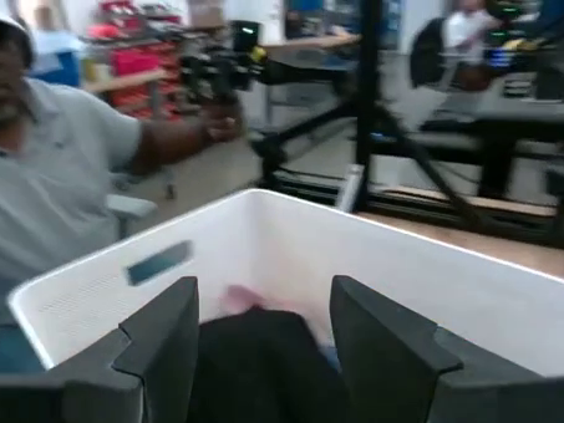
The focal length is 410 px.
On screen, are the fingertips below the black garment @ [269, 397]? no
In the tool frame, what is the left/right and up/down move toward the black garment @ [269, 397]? right by 0.021 meters, down by 0.149 meters
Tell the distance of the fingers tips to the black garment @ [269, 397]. 0.193 meters
